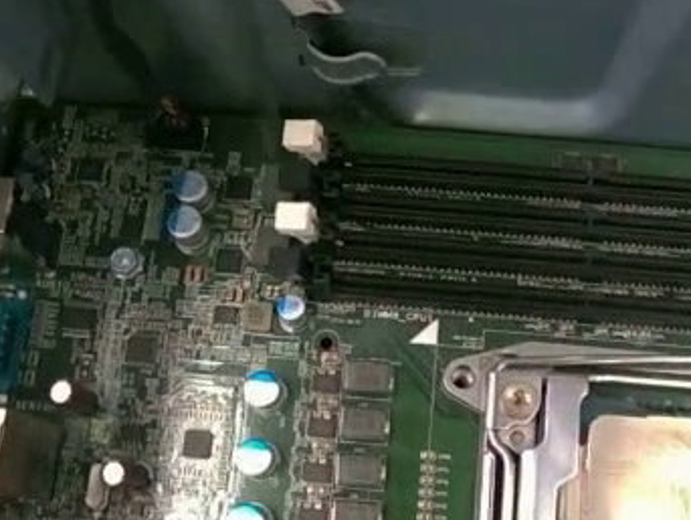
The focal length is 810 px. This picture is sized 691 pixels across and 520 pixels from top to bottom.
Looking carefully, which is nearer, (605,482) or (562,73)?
(605,482)

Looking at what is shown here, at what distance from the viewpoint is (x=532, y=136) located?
0.20 meters

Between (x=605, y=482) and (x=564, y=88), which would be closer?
(x=605, y=482)

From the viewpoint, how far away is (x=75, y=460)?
0.18 m

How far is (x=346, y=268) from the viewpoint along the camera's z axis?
19.1 centimetres

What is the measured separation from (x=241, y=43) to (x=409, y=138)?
46mm

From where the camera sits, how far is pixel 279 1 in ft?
0.55

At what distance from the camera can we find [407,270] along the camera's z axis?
0.19 m

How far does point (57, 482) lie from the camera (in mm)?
179

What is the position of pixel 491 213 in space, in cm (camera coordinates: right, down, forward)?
(3.5, -1.1, 19.2)

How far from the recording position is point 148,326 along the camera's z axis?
0.19m

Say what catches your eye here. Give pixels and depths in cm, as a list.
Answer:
- lowered cpu cover (671, 389): 17.4 cm

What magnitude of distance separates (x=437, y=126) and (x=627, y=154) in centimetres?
4.7

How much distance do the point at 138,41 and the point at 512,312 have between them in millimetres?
102

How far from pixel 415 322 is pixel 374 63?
5.9cm

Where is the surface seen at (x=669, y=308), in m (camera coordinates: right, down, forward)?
(0.076, 0.011, 0.183)

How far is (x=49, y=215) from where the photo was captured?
0.20 m
